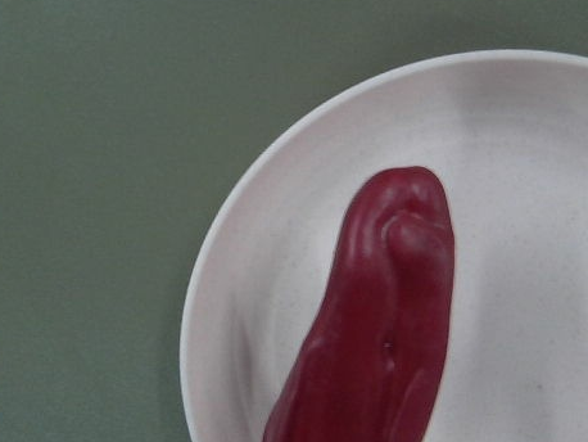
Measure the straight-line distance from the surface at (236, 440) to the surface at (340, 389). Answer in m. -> 0.062 meters
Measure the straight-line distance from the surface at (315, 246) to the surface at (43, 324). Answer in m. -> 0.104 meters
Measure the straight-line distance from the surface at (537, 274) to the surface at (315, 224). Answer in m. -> 0.068 meters
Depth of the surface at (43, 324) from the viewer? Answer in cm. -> 21.5 centimeters
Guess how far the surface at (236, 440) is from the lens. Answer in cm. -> 19.4 centimeters
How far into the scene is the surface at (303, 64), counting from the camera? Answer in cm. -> 18.8 centimeters
